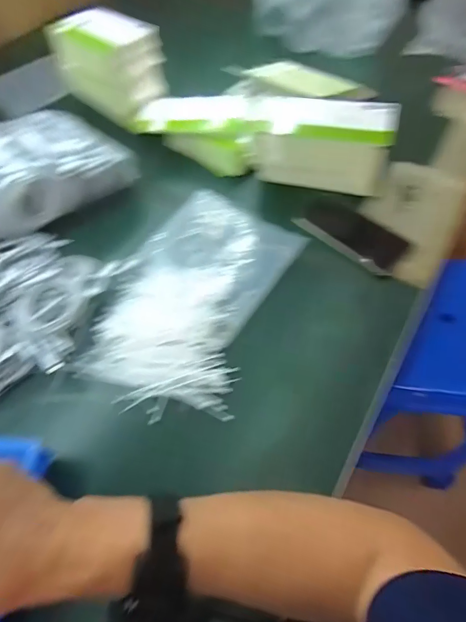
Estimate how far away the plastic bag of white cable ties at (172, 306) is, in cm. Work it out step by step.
Endpoints: (227, 199), (127, 409)
Physical size ≈ 31.2 cm
Size in the image = √((227 - 127)² + (409 - 199)²) = 233 px
Focal length ≈ 360 px
Depth = focal length × physical size / size in the image = 360 × 31.2 / 233 = 48.2 cm
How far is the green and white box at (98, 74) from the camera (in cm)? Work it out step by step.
Endpoints: (54, 58), (164, 58)
Physical size ≈ 19.3 cm
Size in the image = 164 - 54 = 110 px
Depth = focal length × physical size / size in the image = 360 × 19.3 / 110 = 63.2 cm
